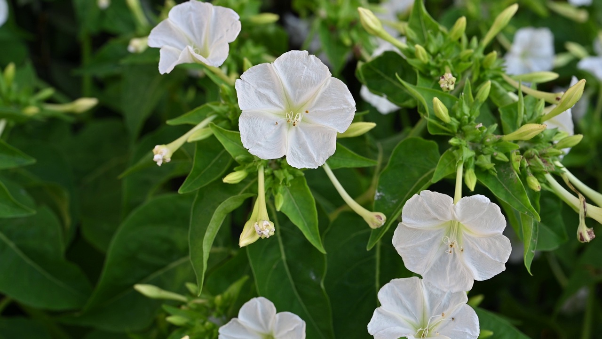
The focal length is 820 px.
[INFO] estimated depth of the green leaf at (x=141, y=264): 23.5 cm
[INFO] nearest pick (the white petal at (x=300, y=76), the unopened flower bud at (x=158, y=292)): the white petal
[INFO] line length the spot at (x=512, y=179) to the dark green leaf at (x=404, y=183): 2.5 cm
[INFO] the spot at (x=36, y=237) vs the dark green leaf at (x=404, y=183) farther: the spot at (x=36, y=237)
[INFO] depth reading for the green bud at (x=525, y=132): 18.7 cm
[INFO] farther one between the spot at (x=53, y=173) and the spot at (x=512, y=179): the spot at (x=53, y=173)
